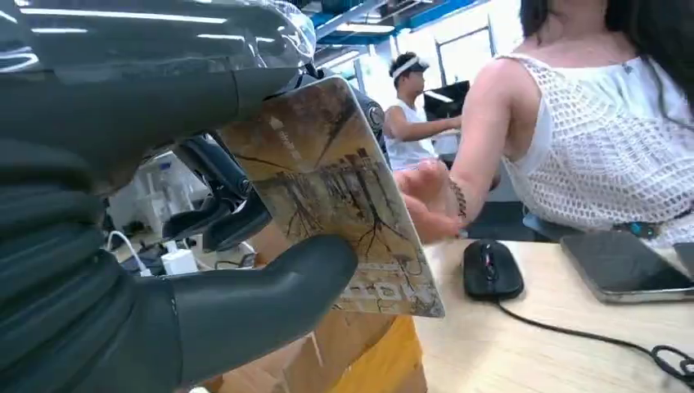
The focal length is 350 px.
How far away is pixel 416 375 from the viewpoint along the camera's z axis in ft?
0.902

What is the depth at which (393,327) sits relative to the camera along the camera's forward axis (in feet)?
0.847

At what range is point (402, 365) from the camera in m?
0.264

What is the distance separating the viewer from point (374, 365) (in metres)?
0.245

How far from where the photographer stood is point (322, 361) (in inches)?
8.48

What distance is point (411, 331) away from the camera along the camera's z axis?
271 millimetres

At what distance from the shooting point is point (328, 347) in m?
0.219

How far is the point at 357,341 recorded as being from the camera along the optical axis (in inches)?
9.26
